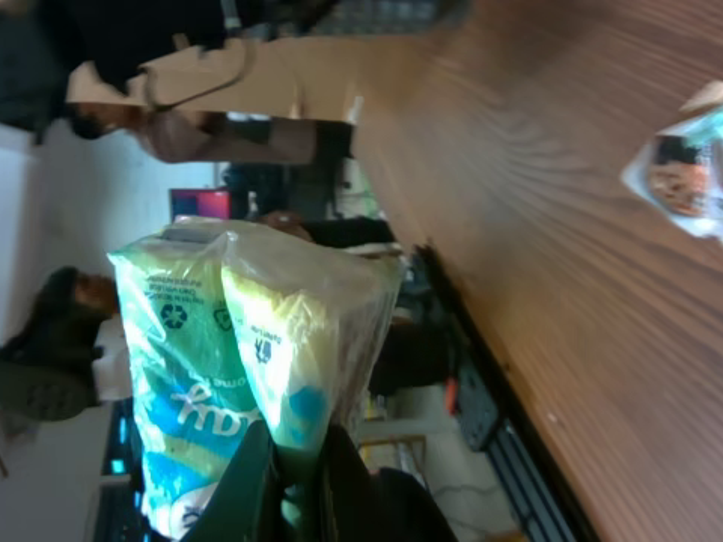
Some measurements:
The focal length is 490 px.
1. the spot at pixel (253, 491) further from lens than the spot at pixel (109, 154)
no
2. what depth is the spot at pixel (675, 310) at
around 0.301 m
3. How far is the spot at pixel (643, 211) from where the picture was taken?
around 0.323 m
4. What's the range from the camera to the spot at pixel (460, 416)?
around 0.491 m
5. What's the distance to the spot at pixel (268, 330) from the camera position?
around 0.083 m
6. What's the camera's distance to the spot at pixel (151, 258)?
around 0.095 m
